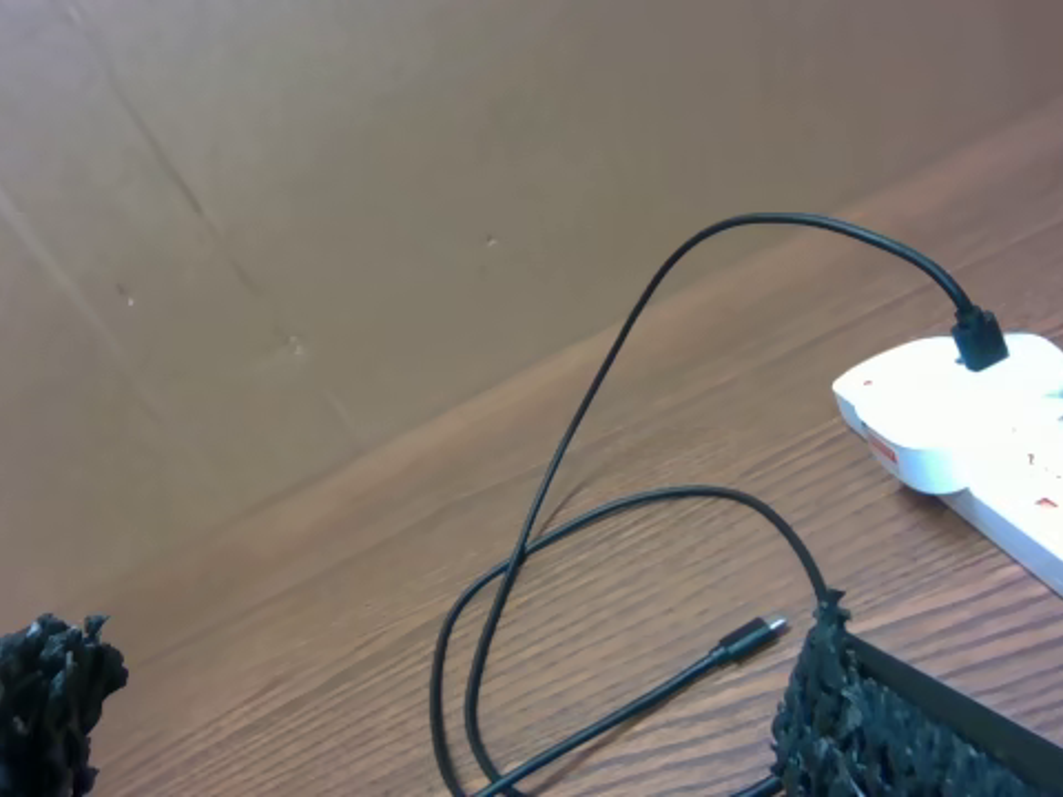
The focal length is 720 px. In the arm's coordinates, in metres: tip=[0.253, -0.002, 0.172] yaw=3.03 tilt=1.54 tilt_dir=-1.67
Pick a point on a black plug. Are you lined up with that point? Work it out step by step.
Black plug: at (979, 339)
Going straight down, the gripper lands: below the picture
Error right in the picture: about 0.161 m
Error up in the picture: about 0.181 m
Picture right, in the arm's axes = (cos(yaw), sin(yaw)) = (cos(3.03), sin(3.03)) = (-0.994, 0.111)
Picture up, in the arm's axes = (-sin(yaw), cos(yaw)) = (-0.111, -0.994)
Move = error right * picture right + error up * picture up = 0.161 * (-0.994, 0.111) + 0.181 * (-0.111, -0.994) = (-0.180, -0.162) m
New position = tip + move = (0.253, -0.002) + (-0.180, -0.162) = (0.073, -0.164) m
Length of the move = sqrt((-0.180)^2 + (-0.162)^2) = 0.242 m
Lined up (within 0.02 m)? 0.242 >= 0.02, so no
